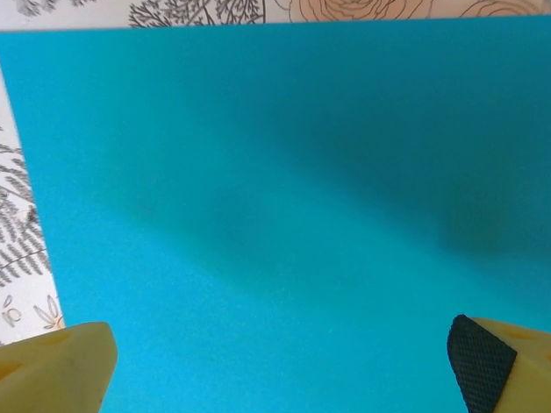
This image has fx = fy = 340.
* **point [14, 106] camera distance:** 11.5 cm
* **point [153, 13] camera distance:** 10.1 cm
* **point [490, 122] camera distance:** 10.1 cm
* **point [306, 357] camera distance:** 13.5 cm
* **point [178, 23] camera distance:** 10.1 cm
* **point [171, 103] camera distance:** 10.9 cm
